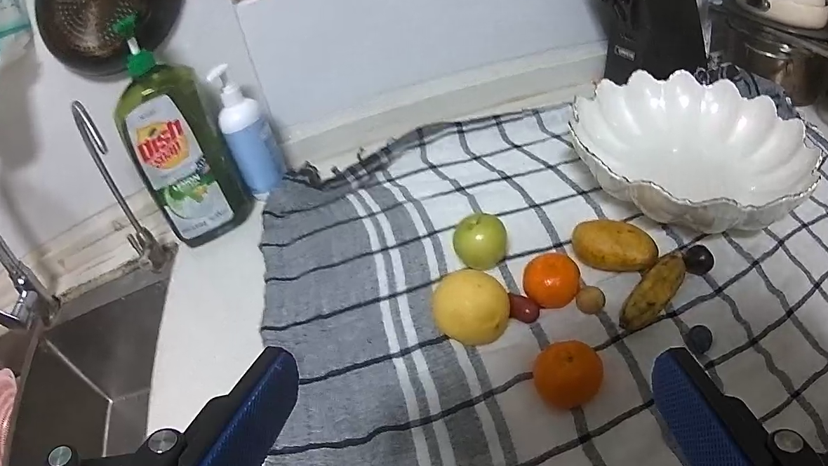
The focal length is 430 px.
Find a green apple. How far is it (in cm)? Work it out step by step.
Pixel: (478, 236)
Opposite edges: (453, 241), (506, 241)
Size in the image = 506 - 453 = 53 px
True size ≈ 4.6 cm
Distance from the camera = focal length · true size / size in the image = 430 · 4.6 / 53 = 37.3 cm
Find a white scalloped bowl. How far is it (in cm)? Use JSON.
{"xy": [704, 158], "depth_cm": 46.6}
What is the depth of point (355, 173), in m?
0.516
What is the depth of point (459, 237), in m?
0.369
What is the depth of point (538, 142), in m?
0.541
